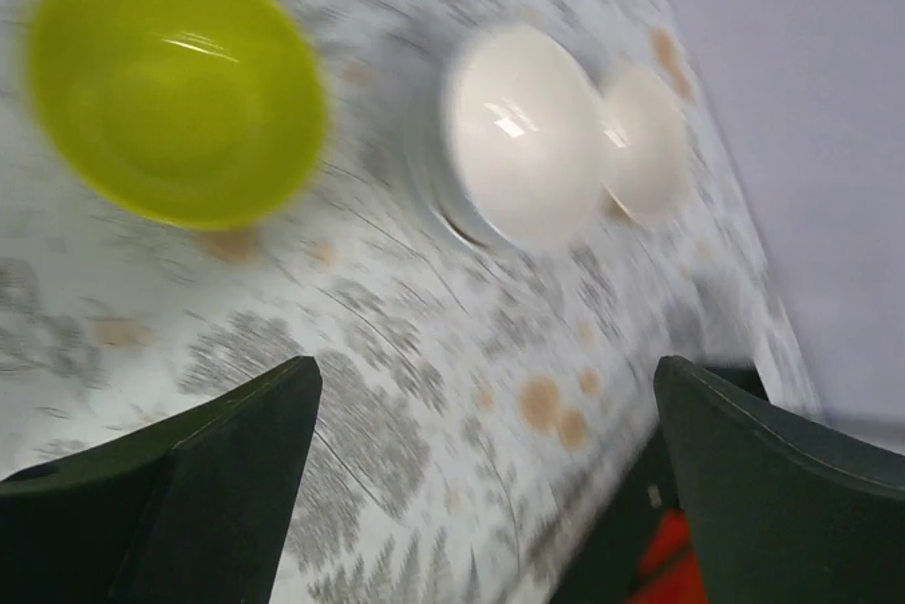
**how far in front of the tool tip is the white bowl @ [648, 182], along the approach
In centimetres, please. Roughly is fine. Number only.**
27

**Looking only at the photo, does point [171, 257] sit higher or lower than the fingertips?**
higher

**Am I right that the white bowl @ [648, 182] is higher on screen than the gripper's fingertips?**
yes

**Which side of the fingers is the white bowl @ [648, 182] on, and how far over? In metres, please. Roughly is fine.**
right by 0.12

